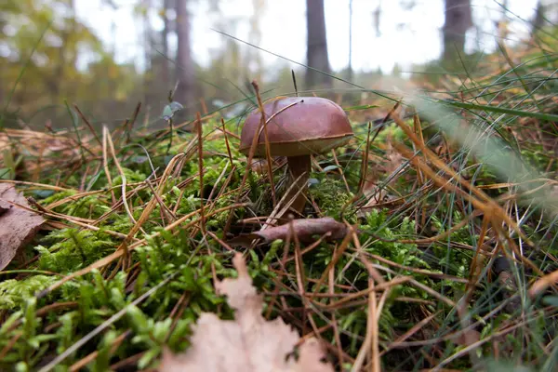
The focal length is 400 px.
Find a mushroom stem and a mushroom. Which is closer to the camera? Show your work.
Mushroom stem: pixel (302, 182), depth ≈ 22.3 cm
Mushroom: pixel (297, 135), depth ≈ 19.0 cm
Depths: 19.0 < 22.3
Answer: mushroom
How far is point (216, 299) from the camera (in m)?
0.16
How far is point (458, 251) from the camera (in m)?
0.20
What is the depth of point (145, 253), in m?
0.18
